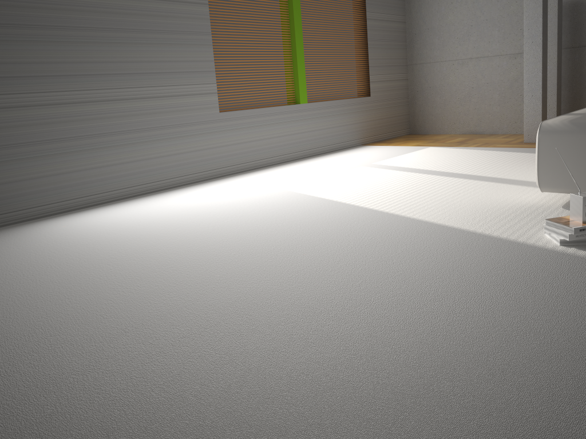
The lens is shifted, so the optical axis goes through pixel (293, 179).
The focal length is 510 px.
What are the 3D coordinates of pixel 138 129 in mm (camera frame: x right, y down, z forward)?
(-1383, -444, 4518)

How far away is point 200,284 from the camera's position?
89.0 inches

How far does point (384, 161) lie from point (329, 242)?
289cm

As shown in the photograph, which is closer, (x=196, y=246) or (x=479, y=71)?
(x=196, y=246)

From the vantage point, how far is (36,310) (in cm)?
212

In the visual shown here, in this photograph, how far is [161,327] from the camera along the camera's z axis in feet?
6.11

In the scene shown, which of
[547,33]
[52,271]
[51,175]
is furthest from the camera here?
[547,33]

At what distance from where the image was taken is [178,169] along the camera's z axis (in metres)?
4.86

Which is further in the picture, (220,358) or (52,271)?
(52,271)

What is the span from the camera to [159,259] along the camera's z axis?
2.68m

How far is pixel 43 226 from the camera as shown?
3649mm

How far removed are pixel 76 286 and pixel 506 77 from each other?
636 cm

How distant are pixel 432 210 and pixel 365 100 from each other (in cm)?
412

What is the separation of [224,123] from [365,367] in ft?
13.2

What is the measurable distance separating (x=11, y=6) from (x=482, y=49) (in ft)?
19.2

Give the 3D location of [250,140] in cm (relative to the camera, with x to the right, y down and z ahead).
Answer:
(-47, -42, 554)

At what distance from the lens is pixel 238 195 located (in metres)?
4.24

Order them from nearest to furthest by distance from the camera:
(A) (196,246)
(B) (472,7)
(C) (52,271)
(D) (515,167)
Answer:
1. (C) (52,271)
2. (A) (196,246)
3. (D) (515,167)
4. (B) (472,7)

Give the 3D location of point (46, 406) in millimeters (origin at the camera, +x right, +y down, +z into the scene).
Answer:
(-694, 641, 1423)

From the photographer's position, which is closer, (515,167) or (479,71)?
(515,167)

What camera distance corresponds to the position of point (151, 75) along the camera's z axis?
459 cm

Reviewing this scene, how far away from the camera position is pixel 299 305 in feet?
6.44

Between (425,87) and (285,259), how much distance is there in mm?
5967
